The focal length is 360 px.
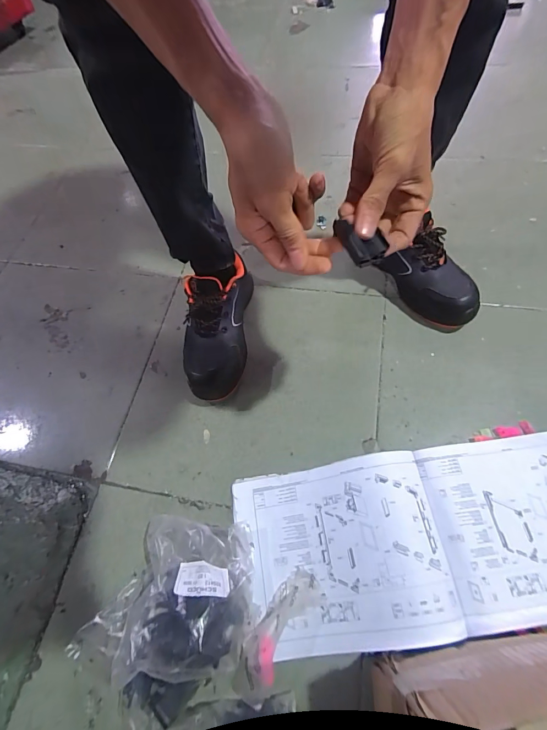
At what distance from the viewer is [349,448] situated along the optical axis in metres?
0.53

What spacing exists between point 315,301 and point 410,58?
1.341 ft

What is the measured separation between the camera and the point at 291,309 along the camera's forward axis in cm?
65.8

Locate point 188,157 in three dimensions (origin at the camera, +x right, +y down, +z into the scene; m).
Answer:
(-0.100, -0.244, 0.426)

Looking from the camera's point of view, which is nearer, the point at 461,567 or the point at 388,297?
the point at 461,567

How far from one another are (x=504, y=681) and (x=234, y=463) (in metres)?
0.36

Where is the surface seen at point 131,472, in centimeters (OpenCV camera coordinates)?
(-21.2, 16.0, 54.1)

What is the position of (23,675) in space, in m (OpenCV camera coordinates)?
(-0.293, 0.364, 0.423)

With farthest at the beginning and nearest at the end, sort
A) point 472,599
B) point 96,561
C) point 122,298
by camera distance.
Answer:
1. point 122,298
2. point 96,561
3. point 472,599

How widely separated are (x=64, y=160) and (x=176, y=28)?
887 mm

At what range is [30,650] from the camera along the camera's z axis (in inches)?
17.14

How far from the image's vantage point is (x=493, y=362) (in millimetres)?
565

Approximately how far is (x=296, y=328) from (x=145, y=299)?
0.994 feet

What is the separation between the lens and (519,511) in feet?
1.46

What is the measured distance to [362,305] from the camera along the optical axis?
2.116 feet

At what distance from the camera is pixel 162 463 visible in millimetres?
546

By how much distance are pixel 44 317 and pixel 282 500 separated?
56.7 cm

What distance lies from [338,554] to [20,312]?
714 millimetres

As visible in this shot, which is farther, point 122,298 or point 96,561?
point 122,298

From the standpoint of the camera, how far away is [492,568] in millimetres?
412

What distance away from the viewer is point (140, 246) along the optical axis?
2.500ft

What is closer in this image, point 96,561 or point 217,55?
point 217,55

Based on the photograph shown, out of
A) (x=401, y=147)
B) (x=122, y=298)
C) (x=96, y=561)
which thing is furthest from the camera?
(x=122, y=298)
